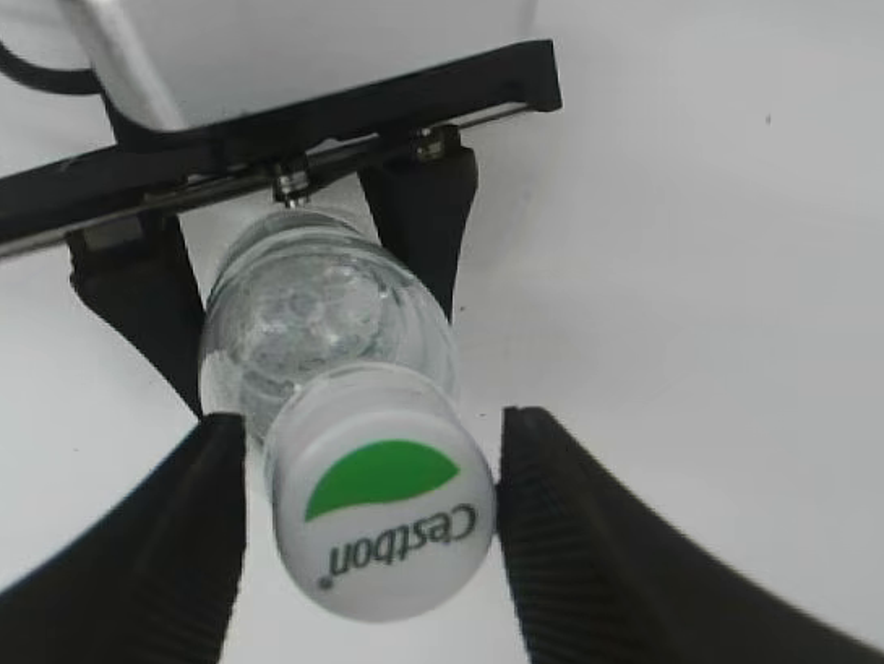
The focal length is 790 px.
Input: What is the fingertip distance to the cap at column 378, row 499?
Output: 17 mm
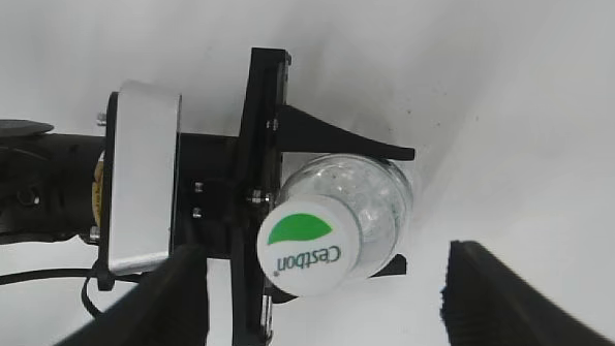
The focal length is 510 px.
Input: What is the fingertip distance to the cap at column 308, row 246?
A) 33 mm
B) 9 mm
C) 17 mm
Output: A) 33 mm
